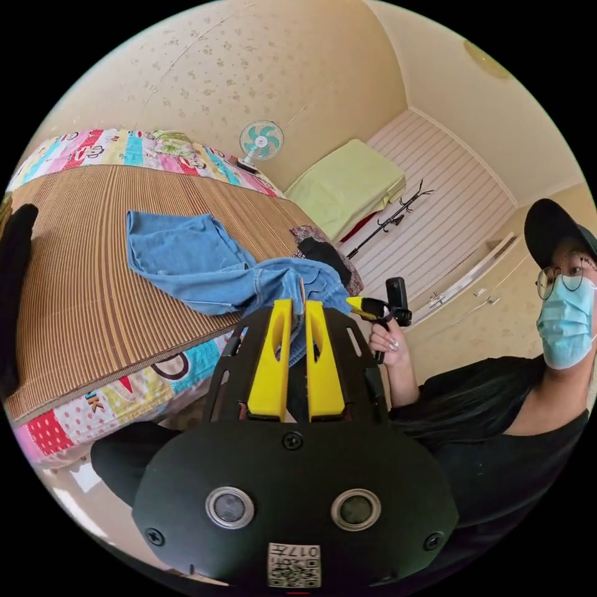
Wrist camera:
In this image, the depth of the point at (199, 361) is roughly 0.297m.
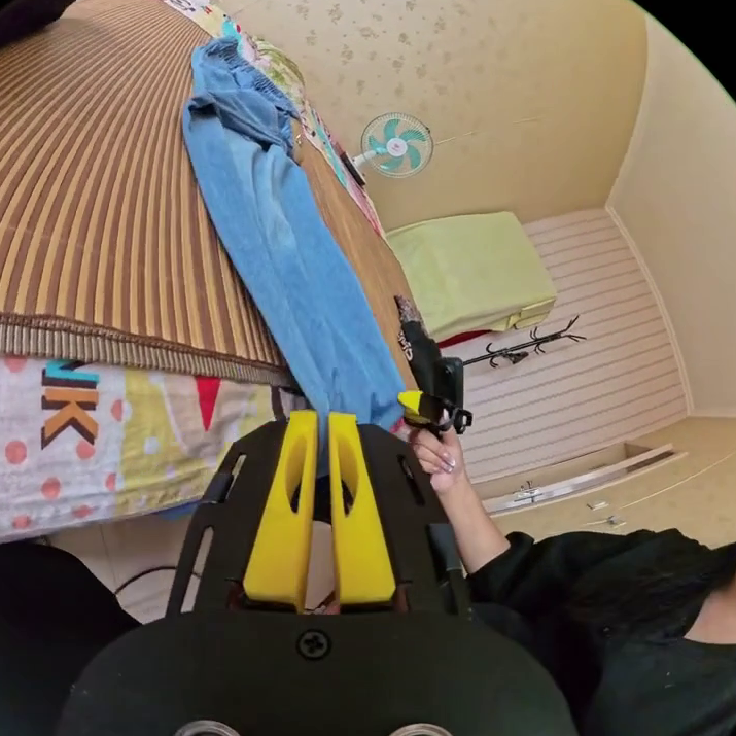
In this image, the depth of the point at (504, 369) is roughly 2.453m.
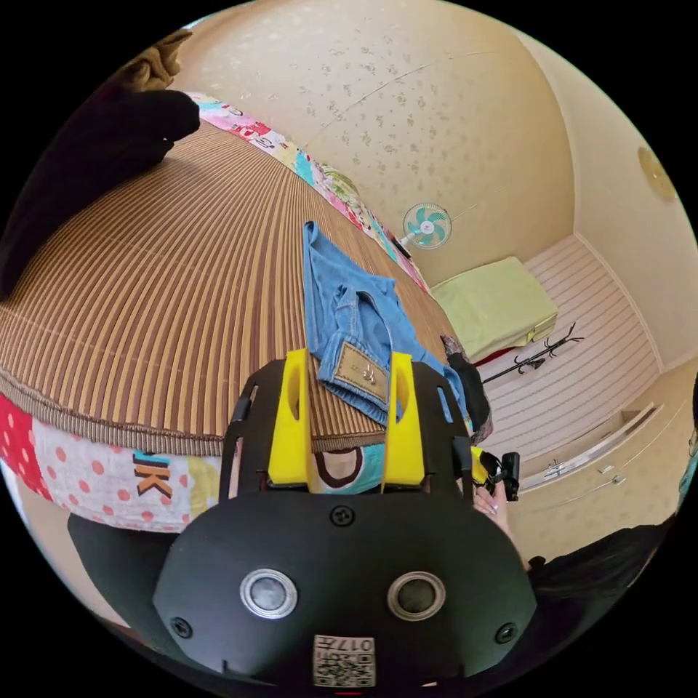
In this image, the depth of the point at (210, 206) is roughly 0.209m.
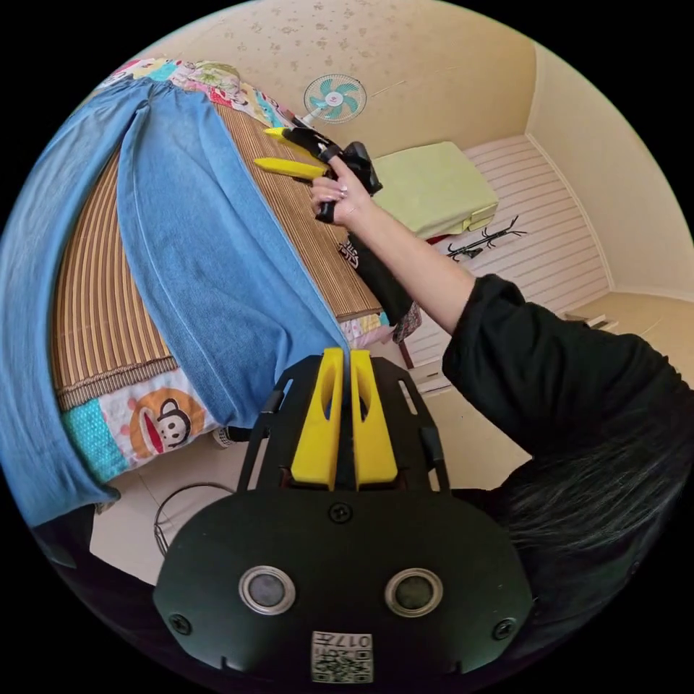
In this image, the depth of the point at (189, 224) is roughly 0.181m.
